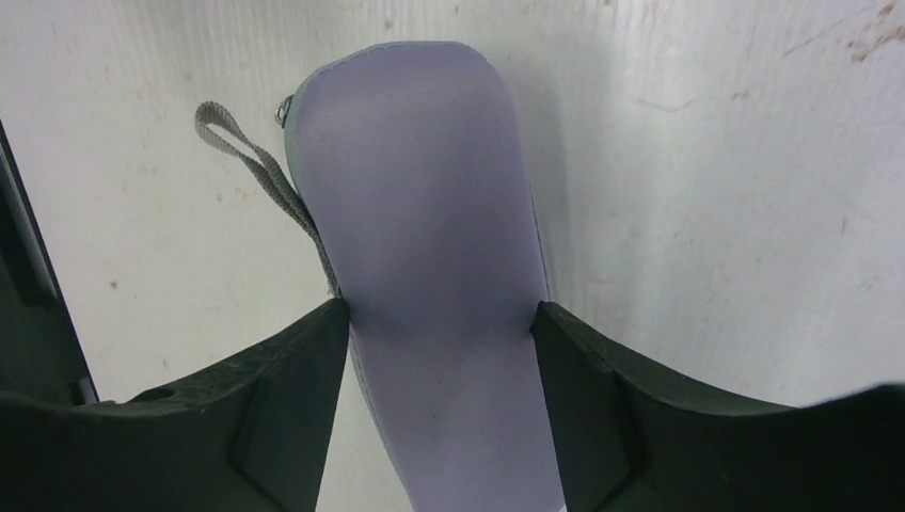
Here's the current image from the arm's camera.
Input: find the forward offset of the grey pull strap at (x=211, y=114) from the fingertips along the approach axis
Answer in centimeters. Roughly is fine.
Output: approx. 9 cm
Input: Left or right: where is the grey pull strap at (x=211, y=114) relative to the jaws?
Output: left
